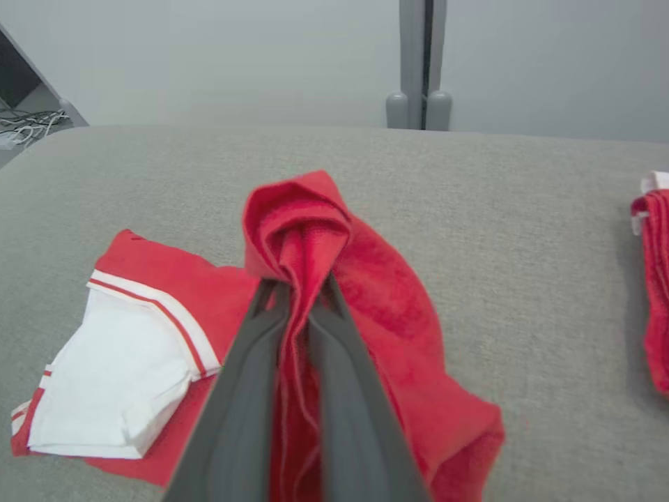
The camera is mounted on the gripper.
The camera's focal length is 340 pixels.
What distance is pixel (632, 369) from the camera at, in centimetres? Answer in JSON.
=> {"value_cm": 19.8}
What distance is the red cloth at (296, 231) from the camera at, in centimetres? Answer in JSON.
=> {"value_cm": 9.9}
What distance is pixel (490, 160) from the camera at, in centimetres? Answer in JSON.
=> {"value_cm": 32.2}
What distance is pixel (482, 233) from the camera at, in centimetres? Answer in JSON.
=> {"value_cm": 26.6}
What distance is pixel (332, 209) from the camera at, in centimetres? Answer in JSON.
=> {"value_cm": 9.7}
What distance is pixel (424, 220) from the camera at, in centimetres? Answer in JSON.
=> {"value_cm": 28.0}
